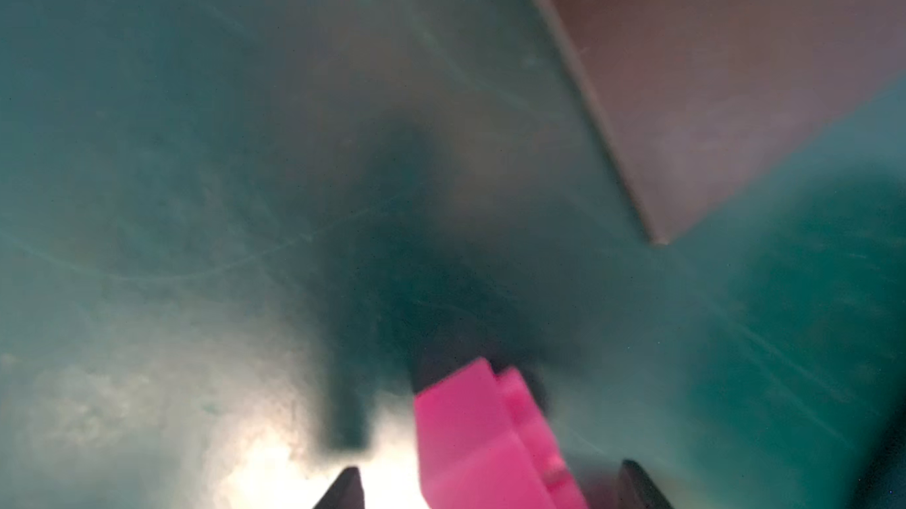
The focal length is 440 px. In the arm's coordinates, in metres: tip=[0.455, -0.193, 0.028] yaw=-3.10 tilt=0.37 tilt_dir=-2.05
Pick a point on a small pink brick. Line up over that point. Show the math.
Small pink brick: pixel (503, 495)
Spot straight below the gripper: (486, 469)
Gap right in the picture ≈ 0.000 m
Gap up in the picture ≈ 0.003 m
Picture right, in the arm's axes = (cos(yaw), sin(yaw)) = (cos(-3.10), sin(-3.10)) = (-0.999, -0.042)
Picture up, in the arm's axes = (-sin(yaw), cos(yaw)) = (0.042, -0.999)
Move = gap right · picture right + gap up · picture up = 0.000 · (-0.999, -0.042) + 0.003 · (0.042, -0.999) = (0.000, -0.003) m
Goal = tip + move = (0.455, -0.193) + (0.000, -0.003) = (0.455, -0.196) m
Length of the move = √(0.000² + (-0.003)²) = 0.003 m
Lined up to begin with (within 0.02 m)? 0.003 < 0.02, so yes
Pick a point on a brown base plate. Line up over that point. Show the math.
Brown base plate: pixel (735, 10)
Spot straight below the gripper: (486, 469)
Gap right in the picture ≈ 0.059 m
Gap up in the picture ≈ 0.092 m
Picture right, in the arm's axes = (cos(yaw), sin(yaw)) = (cos(-3.10), sin(-3.10)) = (-0.999, -0.042)
Picture up, in the arm's axes = (-sin(yaw), cos(yaw)) = (0.042, -0.999)
Move = gap right · picture right + gap up · picture up = 0.059 · (-0.999, -0.042) + 0.092 · (0.042, -0.999) = (-0.055, -0.094) m
Goal = tip + move = (0.455, -0.193) + (-0.055, -0.094) = (0.400, -0.287) m
Length of the move = √((-0.055)² + (-0.094)²) = 0.109 m
Lined up to begin with (within 0.02 m)? 0.109 ≥ 0.02, so no
